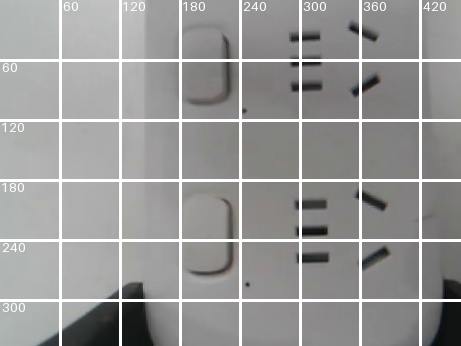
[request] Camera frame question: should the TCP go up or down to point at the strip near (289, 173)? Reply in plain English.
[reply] From the wrist cam's viewpoint, getting the tool on the strip near (289, 173) means going up.
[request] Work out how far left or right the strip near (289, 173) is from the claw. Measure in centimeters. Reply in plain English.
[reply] The arm's lateral step to align the jaws with the strip near (289, 173) is 0.1 cm left.
